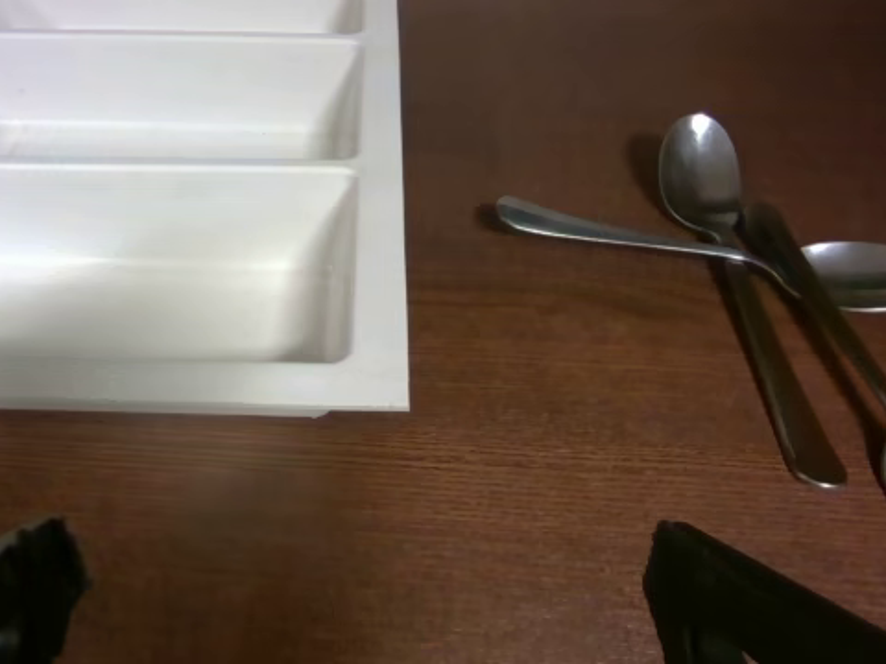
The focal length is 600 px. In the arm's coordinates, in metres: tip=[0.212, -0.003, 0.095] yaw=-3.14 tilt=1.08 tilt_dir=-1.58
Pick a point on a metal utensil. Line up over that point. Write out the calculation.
Metal utensil: pixel (700, 163)
Where the gripper would land: (350, 661)
Offset right in the image ~ 0.166 m
Offset up in the image ~ 0.211 m
Image right, in the arm's axes = (cos(yaw), sin(yaw)) = (cos(-3.14), sin(-3.14)) = (-1.000, -0.002)
Image up, in the arm's axes = (-sin(yaw), cos(yaw)) = (0.002, -1.000)
Move = offset right * image right + offset up * image up = 0.166 * (-1.000, -0.002) + 0.211 * (0.002, -1.000) = (-0.166, -0.211) m
Goal = tip + move = (0.212, -0.003) + (-0.166, -0.211) = (0.046, -0.214) m
Distance to move = sqrt((-0.166)**2 + (-0.211)**2) = 0.268 m
Lined up already (within 0.02 m)? 0.268 >= 0.02, so no
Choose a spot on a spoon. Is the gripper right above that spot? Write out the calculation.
Spoon: pixel (881, 277)
Where the gripper would land: (350, 661)
Offset right in the image ~ 0.238 m
Offset up in the image ~ 0.155 m
Image right, in the arm's axes = (cos(yaw), sin(yaw)) = (cos(-3.14), sin(-3.14)) = (-1.000, -0.002)
Image up, in the arm's axes = (-sin(yaw), cos(yaw)) = (0.002, -1.000)
Move = offset right * image right + offset up * image up = 0.238 * (-1.000, -0.002) + 0.155 * (0.002, -1.000) = (-0.238, -0.155) m
Goal = tip + move = (0.212, -0.003) + (-0.238, -0.155) = (-0.026, -0.158) m
Distance to move = sqrt((-0.238)**2 + (-0.155)**2) = 0.284 m
Lined up (within 0.02 m)? 0.284 >= 0.02, so no
